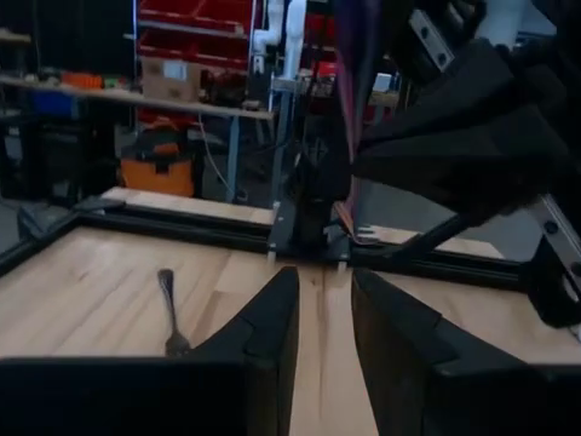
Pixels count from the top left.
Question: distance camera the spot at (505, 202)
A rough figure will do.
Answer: 7 inches.

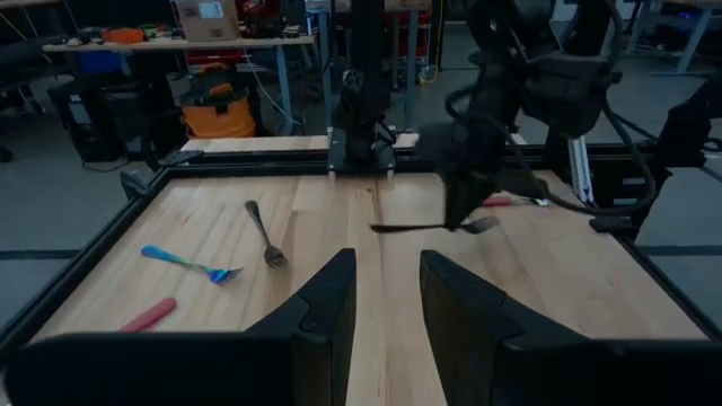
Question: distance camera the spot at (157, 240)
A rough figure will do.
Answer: 21 inches.

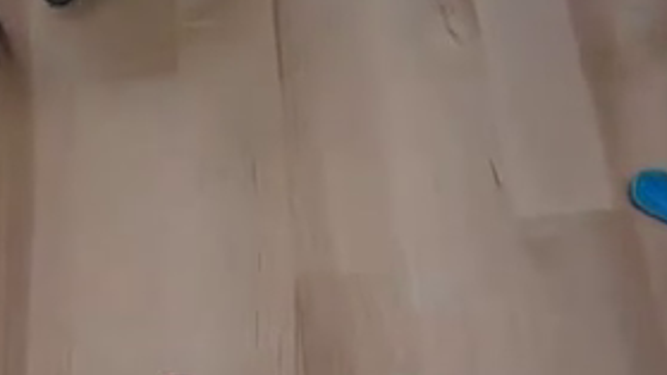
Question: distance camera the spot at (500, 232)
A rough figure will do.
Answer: 13 inches.

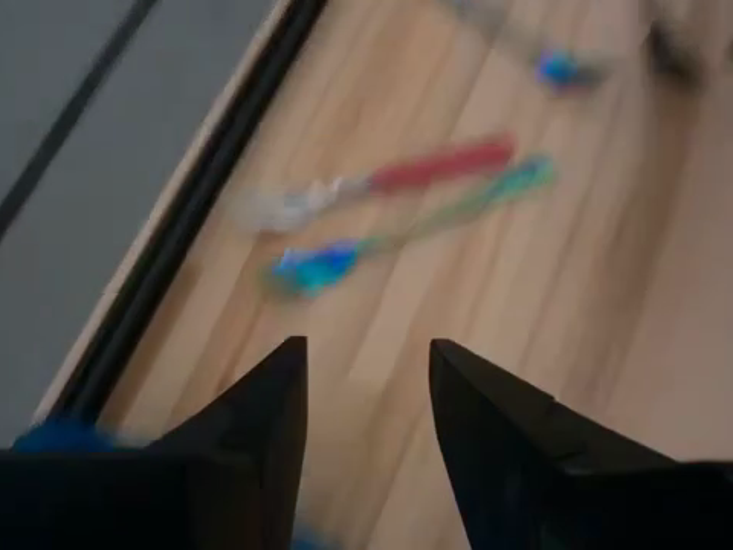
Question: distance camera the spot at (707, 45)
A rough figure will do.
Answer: 14 inches.

